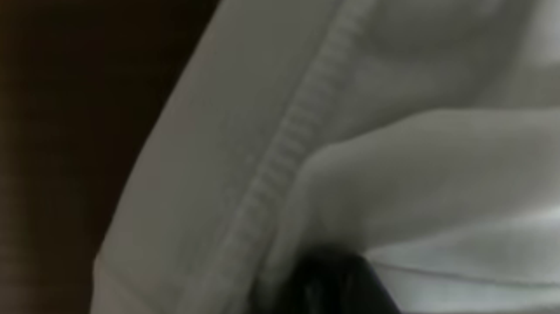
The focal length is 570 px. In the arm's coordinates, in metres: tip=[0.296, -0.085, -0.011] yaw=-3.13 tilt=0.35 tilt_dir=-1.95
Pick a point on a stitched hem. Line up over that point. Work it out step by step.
Stitched hem: at (295, 145)
Where the gripper would land: (324, 278)
Offset right in the picture ≈ -0.005 m
Offset up in the picture ≈ 0.025 m
Picture right, in the arm's axes = (cos(yaw), sin(yaw)) = (cos(-3.13), sin(-3.13)) = (-1.000, -0.012)
Picture up, in the arm's axes = (-sin(yaw), cos(yaw)) = (0.012, -1.000)
Move = offset right × picture right + offset up × picture up = -0.005 × (-1.000, -0.012) + 0.025 × (0.012, -1.000) = (0.005, -0.025) m
Target = tip + move = (0.296, -0.085) + (0.005, -0.025) = (0.301, -0.110) m
Distance to move = √(0.005² + (-0.025)²) = 0.025 m
Lined up to begin with (within 0.02 m)? 0.025 ≥ 0.02, so no
